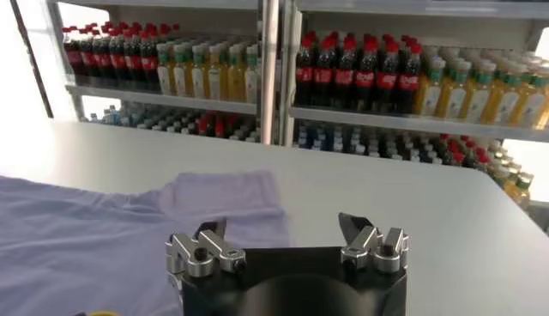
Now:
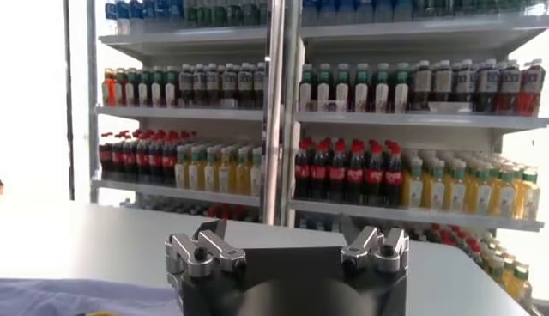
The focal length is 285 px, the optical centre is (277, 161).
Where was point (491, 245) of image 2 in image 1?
[498, 154]
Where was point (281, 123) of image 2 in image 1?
[280, 12]
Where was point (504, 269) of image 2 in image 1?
[508, 178]
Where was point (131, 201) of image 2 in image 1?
[116, 108]
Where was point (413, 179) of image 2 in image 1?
[430, 85]
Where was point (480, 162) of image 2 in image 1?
[512, 64]
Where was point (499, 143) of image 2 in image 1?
[536, 40]
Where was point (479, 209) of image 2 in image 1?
[498, 118]
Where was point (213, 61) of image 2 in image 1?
out of view
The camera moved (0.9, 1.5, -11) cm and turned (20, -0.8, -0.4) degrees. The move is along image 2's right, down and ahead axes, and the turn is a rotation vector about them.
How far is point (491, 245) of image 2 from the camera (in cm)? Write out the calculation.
Same point in image 1: (498, 154)
Lens distortion: small
With the camera's turn undone = (498, 154) rotated by (-20, 0.8, 0.4) degrees = (517, 259)
Disparity in x = 517 - 491 = 26 px
Pixels from centre = 517 - 277 = 240 px
Depth = (focal length × move right - pixels from centre × move ahead) / disparity = (285 × 0.9 - 240 × (-11)) / 26 = (256.5 - (-2640)) / 26 = 2896.5 / 26 = 111.4 cm
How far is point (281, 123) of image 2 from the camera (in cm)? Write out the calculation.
Same point in image 1: (280, 12)
Lens distortion: small
With the camera's turn undone = (280, 12) rotated by (-20, 0.8, 0.4) degrees = (284, 123)
Disparity in x = 284 - 281 = 3 px, too small to triangulate
Estimated depth ≈ 110.9 cm
